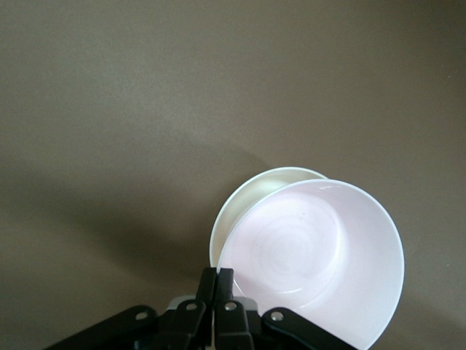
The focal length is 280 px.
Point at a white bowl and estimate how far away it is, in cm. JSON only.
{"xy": [314, 251], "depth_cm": 20.6}
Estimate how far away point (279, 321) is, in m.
0.105
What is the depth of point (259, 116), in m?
0.245
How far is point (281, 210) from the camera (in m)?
0.200
